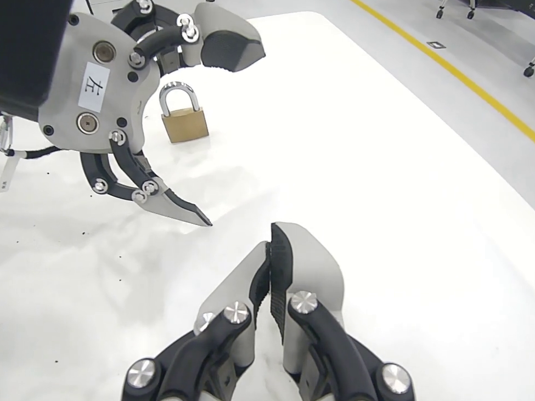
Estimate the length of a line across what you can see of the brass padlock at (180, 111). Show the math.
True size ~ 4.1 cm
Edge pixels: (162, 116), (199, 106)
Size in pixels = sqrt((199 - 162)**2 + (116 - 106)**2) = 38 px
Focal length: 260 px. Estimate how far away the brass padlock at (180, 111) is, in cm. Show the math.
Distance = focal length * true size / size in pixels = 260 * 4.1 / 38 = 28.1 cm
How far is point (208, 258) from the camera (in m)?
0.216
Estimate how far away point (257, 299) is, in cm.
10.3
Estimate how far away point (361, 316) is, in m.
0.189
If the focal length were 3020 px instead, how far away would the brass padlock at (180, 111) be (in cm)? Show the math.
Distance = focal length * true size / size in pixels = 3020 * 4.1 / 38 = 325.8 cm
